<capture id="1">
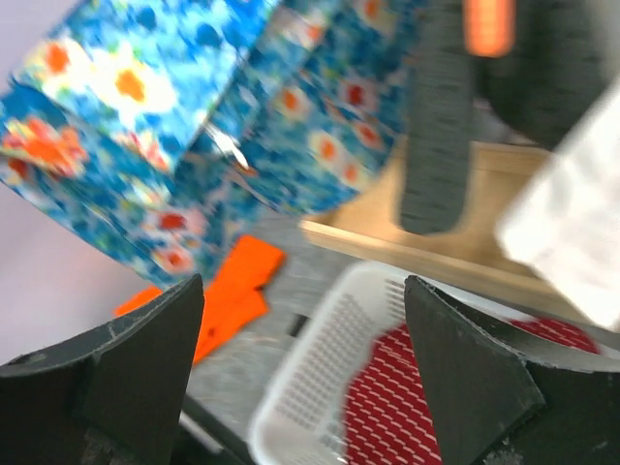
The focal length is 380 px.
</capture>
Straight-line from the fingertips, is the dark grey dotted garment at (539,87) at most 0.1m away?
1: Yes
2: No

2

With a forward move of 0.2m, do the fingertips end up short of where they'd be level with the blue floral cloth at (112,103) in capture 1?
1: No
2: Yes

1

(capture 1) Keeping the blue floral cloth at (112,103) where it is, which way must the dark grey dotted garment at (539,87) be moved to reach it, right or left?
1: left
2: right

1

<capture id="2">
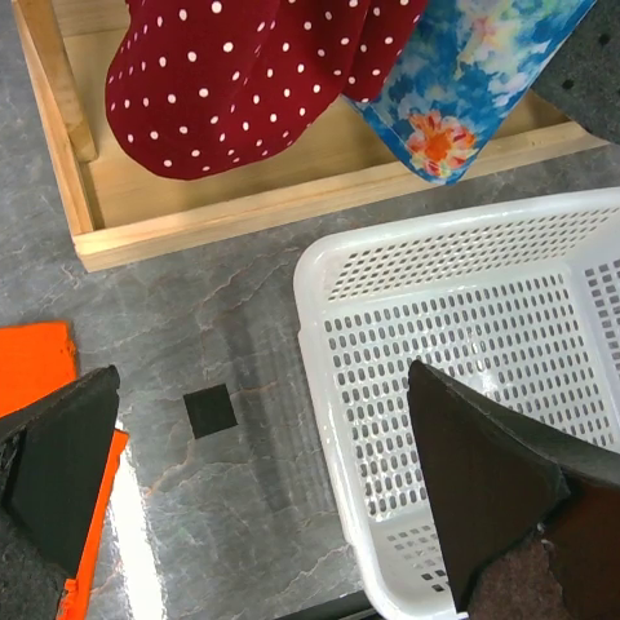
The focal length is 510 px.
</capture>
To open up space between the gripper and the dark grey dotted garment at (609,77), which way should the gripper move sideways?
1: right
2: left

2

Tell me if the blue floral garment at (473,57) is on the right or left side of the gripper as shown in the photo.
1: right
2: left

1

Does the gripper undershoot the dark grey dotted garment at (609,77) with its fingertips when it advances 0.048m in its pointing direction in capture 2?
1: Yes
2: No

1

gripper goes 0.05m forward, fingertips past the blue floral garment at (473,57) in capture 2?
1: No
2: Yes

1

